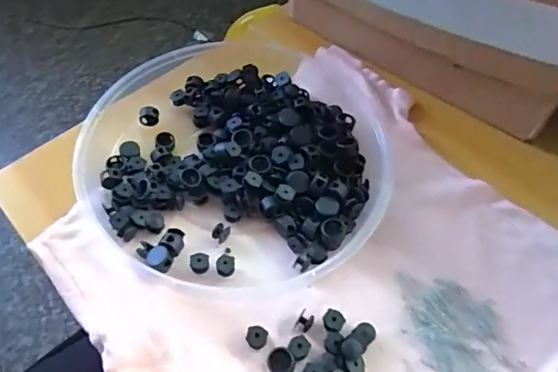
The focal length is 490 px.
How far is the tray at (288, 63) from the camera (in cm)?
39.9
